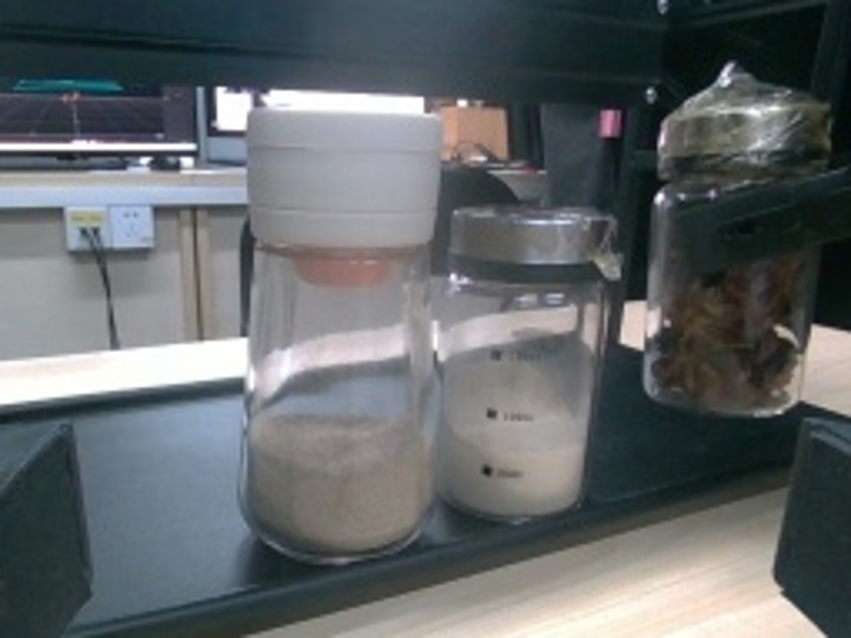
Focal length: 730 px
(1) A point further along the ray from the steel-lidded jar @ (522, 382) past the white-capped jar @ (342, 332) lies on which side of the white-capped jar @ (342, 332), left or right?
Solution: left
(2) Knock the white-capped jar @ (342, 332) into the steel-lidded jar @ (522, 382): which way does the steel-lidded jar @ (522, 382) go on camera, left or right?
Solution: right
